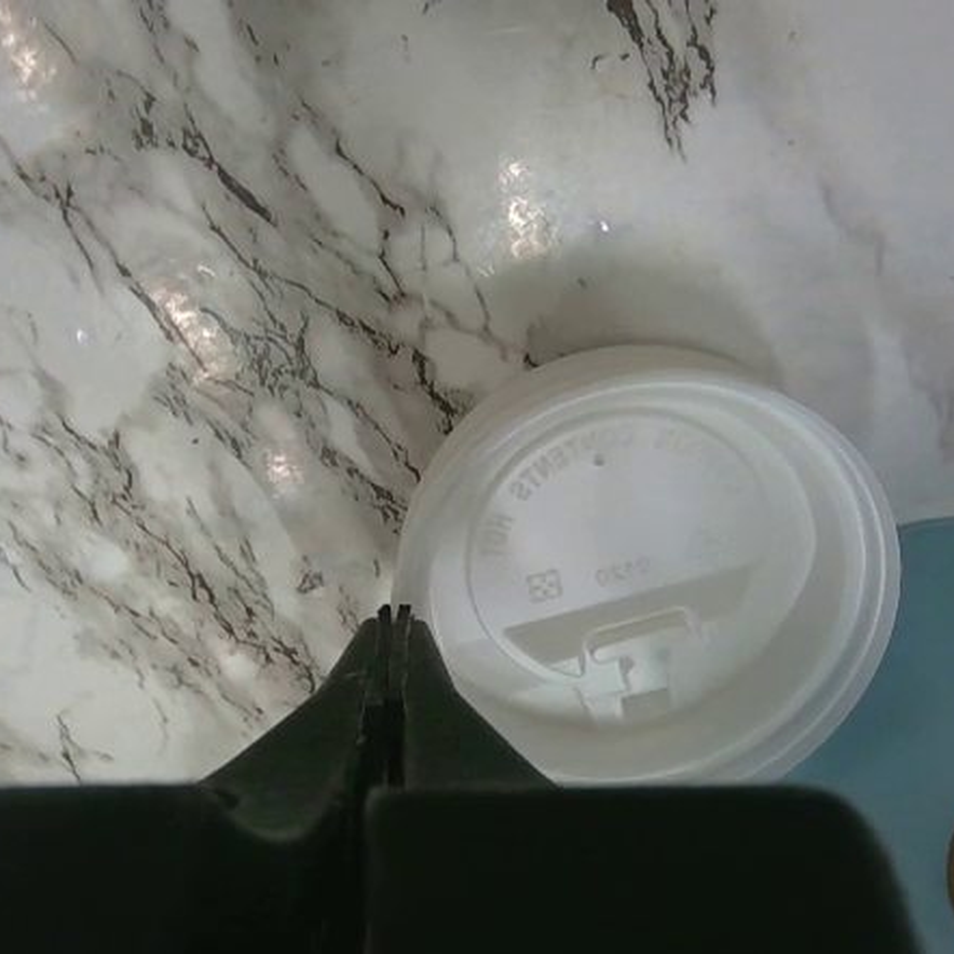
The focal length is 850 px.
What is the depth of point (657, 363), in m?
0.155
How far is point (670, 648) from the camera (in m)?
0.177
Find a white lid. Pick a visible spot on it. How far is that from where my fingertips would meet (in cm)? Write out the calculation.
Where the fingertips would meet: pixel (396, 634), depth ≈ 14.9 cm
White lid: pixel (648, 570), depth ≈ 17.2 cm
Forward = object depth - fingertip depth = 17.2 - 14.9 = 2.3 cm
Right of the fingertips ≈ 5.0 cm
Down from the fingertips ≈ -1.0 cm
Total distance = √(forward² + right² + down²) = √(2.3² + 5.0² + (-1.0)²) = 5.6 cm
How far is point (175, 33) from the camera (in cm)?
13.7
